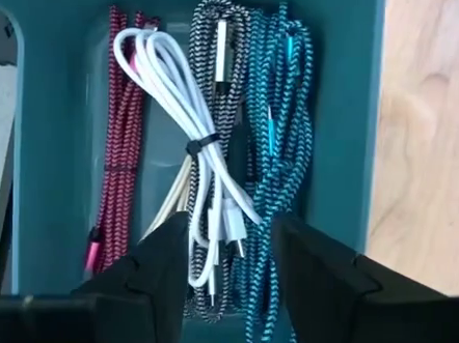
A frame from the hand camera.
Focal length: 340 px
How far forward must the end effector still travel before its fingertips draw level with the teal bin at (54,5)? Roughly 2.8 in.
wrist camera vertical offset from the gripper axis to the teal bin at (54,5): Should be 2.8 in up.
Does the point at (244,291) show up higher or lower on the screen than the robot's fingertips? The point at (244,291) is lower in the photo.
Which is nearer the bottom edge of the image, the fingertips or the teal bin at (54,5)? The fingertips are closer to the bottom edge than the teal bin at (54,5).
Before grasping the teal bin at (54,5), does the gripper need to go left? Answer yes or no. yes
